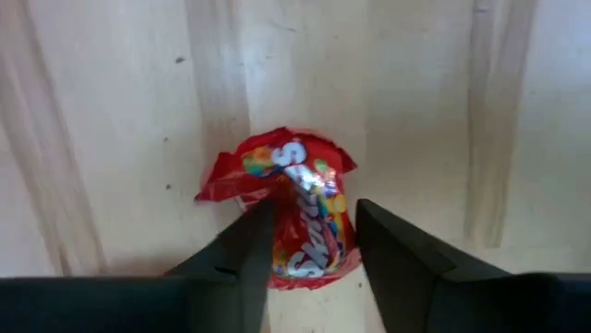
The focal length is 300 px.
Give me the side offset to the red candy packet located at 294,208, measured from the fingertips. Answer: 0.4 in to the left or so.
